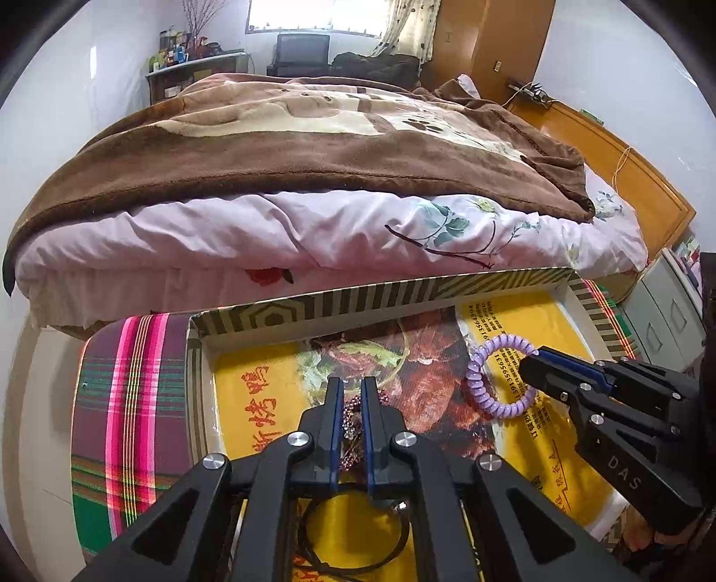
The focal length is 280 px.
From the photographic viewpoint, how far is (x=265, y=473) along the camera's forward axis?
0.208 ft

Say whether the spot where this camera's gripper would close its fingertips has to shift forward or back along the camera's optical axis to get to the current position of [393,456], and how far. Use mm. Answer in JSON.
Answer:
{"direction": "back", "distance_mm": 55}

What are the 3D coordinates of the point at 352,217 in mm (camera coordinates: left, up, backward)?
(3, 121, -336)

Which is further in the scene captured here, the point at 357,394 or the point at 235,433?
the point at 357,394

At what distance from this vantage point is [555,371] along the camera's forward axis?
0.122 meters

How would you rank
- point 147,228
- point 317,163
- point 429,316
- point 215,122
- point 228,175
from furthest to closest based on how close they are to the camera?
1. point 215,122
2. point 317,163
3. point 228,175
4. point 147,228
5. point 429,316

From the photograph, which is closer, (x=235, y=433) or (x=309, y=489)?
(x=309, y=489)

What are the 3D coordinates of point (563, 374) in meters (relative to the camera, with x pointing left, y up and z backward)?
(-0.115, -0.033, -0.117)

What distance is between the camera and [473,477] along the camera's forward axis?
6.4cm

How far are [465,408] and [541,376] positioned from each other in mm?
51

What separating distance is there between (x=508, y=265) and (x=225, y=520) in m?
0.485

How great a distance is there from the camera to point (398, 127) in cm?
63.5

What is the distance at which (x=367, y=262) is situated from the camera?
35.6 centimetres

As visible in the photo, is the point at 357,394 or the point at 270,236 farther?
the point at 270,236

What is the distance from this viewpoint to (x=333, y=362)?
15.7 cm

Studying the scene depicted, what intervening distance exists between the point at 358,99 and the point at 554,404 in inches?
39.17

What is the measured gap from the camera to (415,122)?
0.719 meters

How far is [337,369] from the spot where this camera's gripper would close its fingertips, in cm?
2.7

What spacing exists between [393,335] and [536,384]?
97 millimetres

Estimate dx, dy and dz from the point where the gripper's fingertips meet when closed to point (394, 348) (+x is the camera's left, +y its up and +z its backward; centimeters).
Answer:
(-2.5, 1.3, -3.8)

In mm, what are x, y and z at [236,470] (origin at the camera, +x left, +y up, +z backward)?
(37, -48, -69)

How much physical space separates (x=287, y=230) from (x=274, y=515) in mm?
323

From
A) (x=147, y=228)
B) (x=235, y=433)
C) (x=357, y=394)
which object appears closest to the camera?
(x=235, y=433)

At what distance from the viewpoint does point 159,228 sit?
0.273 meters

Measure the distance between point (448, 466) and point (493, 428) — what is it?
0.101 metres

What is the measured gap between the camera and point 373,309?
0.549 ft

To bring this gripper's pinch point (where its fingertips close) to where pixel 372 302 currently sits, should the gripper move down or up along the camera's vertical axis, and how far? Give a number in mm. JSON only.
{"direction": "up", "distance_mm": 41}
